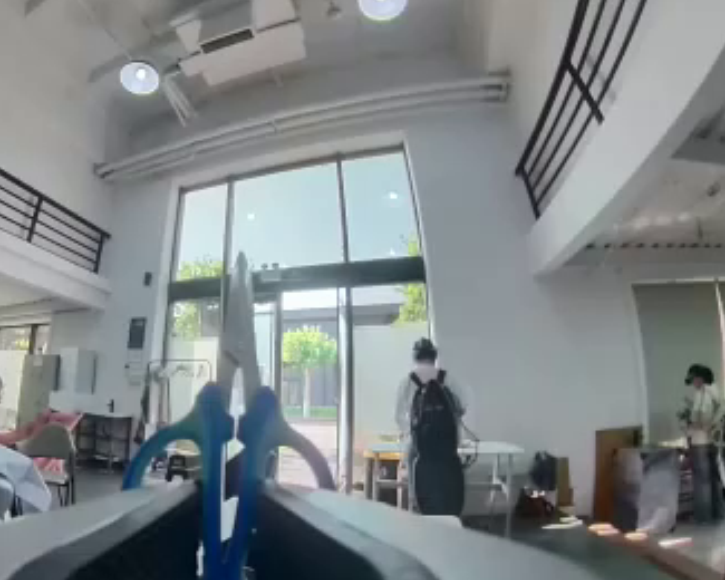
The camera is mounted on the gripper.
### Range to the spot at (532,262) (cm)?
378 cm

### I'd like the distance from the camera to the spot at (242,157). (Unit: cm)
445 cm

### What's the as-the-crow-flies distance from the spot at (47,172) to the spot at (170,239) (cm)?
202 cm

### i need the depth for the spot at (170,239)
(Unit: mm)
4219 mm

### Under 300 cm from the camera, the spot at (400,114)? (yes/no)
No

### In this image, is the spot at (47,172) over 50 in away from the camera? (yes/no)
Yes

